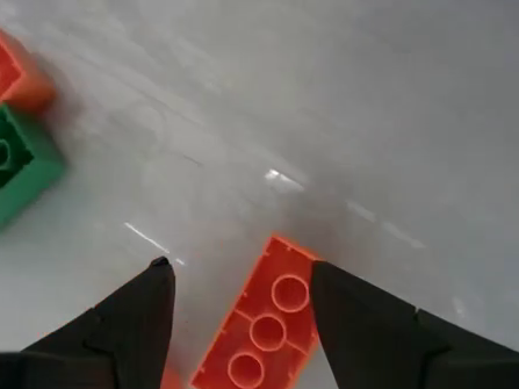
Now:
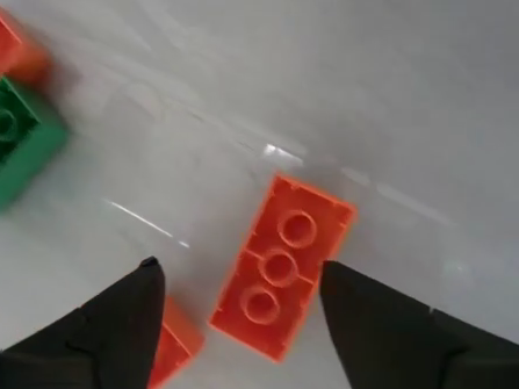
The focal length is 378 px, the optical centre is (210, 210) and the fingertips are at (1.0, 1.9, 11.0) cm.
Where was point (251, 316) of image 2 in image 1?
[234, 379]
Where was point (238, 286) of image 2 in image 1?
[223, 346]
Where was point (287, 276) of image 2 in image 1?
[275, 341]
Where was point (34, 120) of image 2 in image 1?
[29, 153]
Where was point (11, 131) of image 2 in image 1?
[4, 161]
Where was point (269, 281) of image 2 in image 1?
[256, 344]
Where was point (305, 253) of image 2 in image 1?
[296, 318]
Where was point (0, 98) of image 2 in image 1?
out of view
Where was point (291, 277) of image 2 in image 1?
[279, 342]
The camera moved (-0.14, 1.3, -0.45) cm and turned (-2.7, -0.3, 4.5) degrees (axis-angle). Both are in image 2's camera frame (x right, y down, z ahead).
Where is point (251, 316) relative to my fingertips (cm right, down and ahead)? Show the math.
Same point in image 1: (234, 379)
Lens distortion: small
Without the rotation = (234, 379) rotated by (2.7, 0.3, -4.5) degrees = (248, 356)
Disparity in y = 356 − 316 = 40 px
Pixels from centre = 356 − 210 = 146 px
Depth = (focal length × move down − pixels from centre × move ahead) ÷ disparity = (378 × 1.3 − 146 × (-0.45)) ÷ 40 = (491.4 − (-65.7)) ÷ 40 = 557.1 ÷ 40 = 13.9 cm
Right of the camera = (x − centre x) × depth ÷ focal length = (251 − 210) × 13.9 ÷ 378 = 1.5 cm
Down from the camera = (y − centre y) × depth ÷ focal length = (316 − 210) × 13.9 ÷ 378 = 3.9 cm
Offset = (right, down, depth) − fingertips = (1.5, 3.9, 13.9) − (1.0, 1.9, 11.0) = (0.5, 2.0, 2.9) cm
Between the fingers? no
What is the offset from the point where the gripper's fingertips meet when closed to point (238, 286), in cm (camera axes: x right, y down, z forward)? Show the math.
Same point in image 1: (223, 346)
Lens distortion: small
Without the rotation = (223, 346) rotated by (2.7, 0.3, -4.5) degrees = (235, 325)
Disparity in y = 325 − 286 = 39 px
Pixels from centre = 325 − 210 = 115 px
Depth = (focal length × move down − pixels from centre × move ahead) ÷ disparity = (378 × 1.3 − 115 × (-0.45)) ÷ 39 = (491.4 − (-51.75)) ÷ 39 = 543.15 ÷ 39 = 13.9 cm
Right of the camera = (x − centre x) × depth ÷ focal length = (238 − 210) × 13.9 ÷ 378 = 1.0 cm
Down from the camera = (y − centre y) × depth ÷ focal length = (286 − 210) × 13.9 ÷ 378 = 2.8 cm
Offset = (right, down, depth) − fingertips = (1.0, 2.8, 13.9) − (1.0, 1.9, 11.0) = (0.0, 0.9, 2.9) cm
Between the fingers? no
